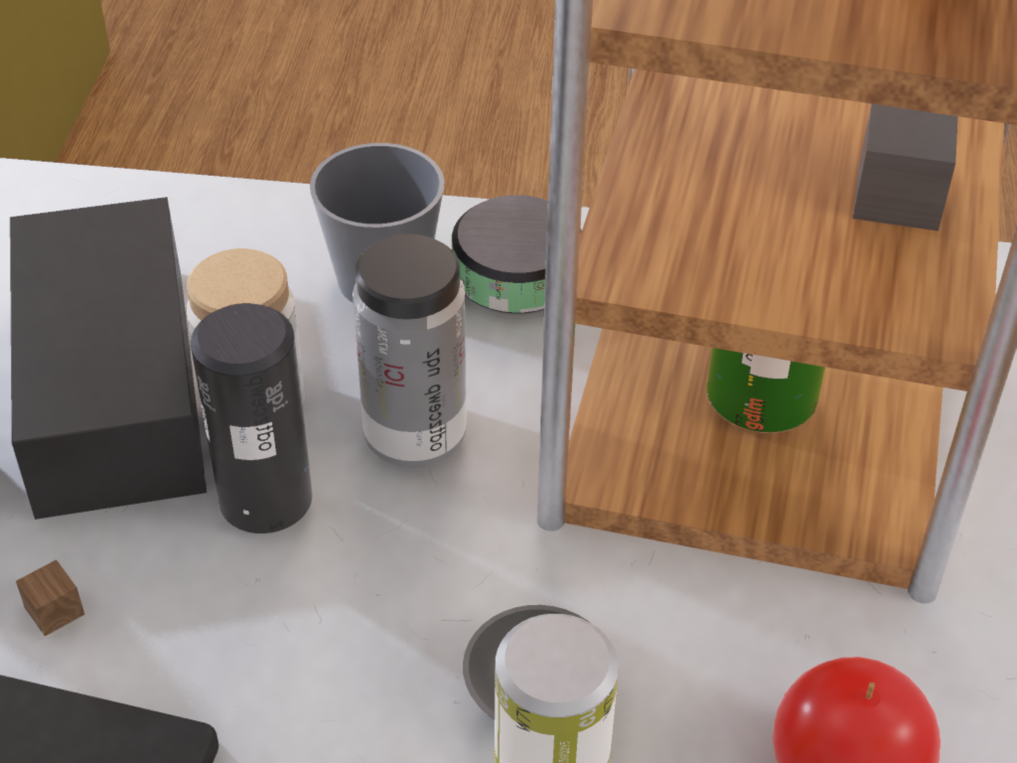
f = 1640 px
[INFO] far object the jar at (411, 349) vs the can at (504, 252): The can
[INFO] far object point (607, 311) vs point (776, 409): Point (776, 409)
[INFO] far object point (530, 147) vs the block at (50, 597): Point (530, 147)
